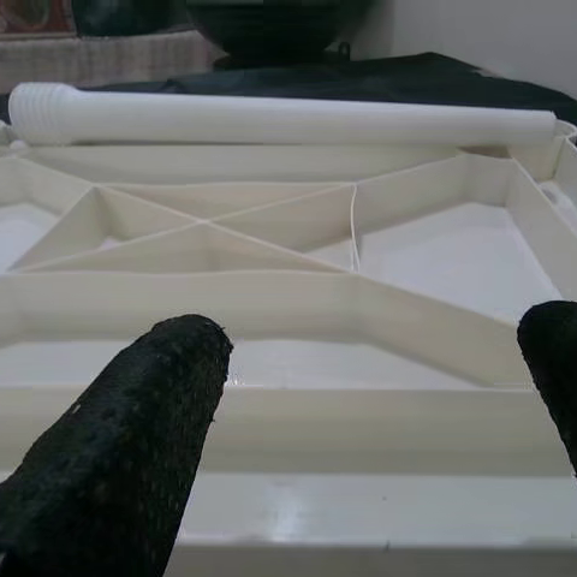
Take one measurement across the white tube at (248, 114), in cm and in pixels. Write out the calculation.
Real size ~ 39.3 cm
Endpoints: (10, 114), (553, 115)
Size in the image = sqrt((553 - 10)**2 + (115 - 114)**2) = 543 px
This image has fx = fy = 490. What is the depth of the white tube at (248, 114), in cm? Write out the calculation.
Depth = focal length * real size / size in the image = 490 * 39.3 / 543 = 35.5 cm
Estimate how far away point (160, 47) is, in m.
1.056
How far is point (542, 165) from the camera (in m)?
0.379
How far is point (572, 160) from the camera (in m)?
0.364
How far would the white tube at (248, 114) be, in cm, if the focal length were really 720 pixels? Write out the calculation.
Depth = focal length * real size / size in the image = 720 * 39.3 / 543 = 52.1 cm
